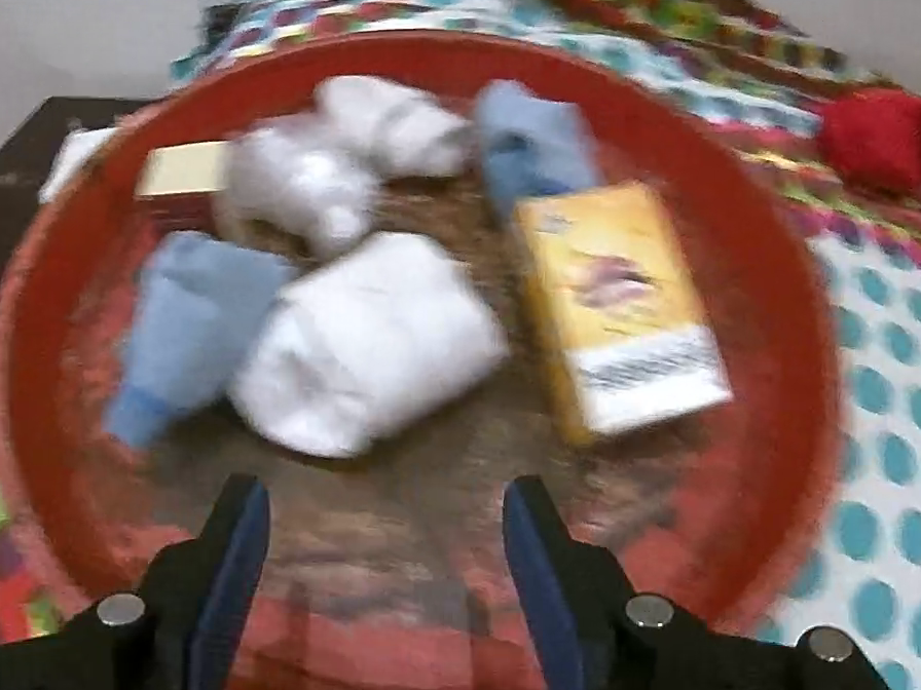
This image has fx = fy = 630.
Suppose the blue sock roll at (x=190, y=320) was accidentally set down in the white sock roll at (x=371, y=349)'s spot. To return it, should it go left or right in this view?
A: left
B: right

A: left

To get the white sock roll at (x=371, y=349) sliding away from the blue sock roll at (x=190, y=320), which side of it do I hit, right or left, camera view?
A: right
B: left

B: left

